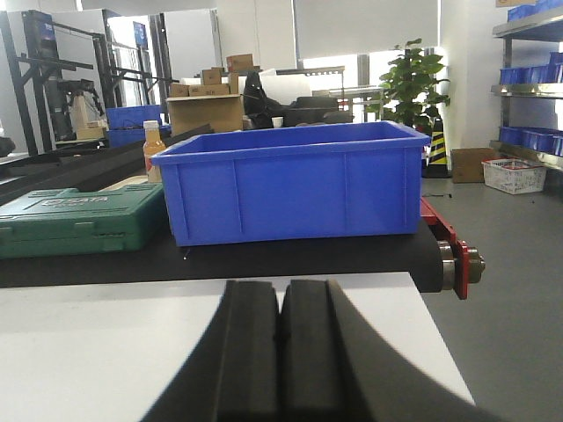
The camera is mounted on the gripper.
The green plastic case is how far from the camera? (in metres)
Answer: 0.804 m.
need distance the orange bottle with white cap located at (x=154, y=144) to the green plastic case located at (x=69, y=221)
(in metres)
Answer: 0.499 m
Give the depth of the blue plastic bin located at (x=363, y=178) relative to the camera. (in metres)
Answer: Around 0.750 m.
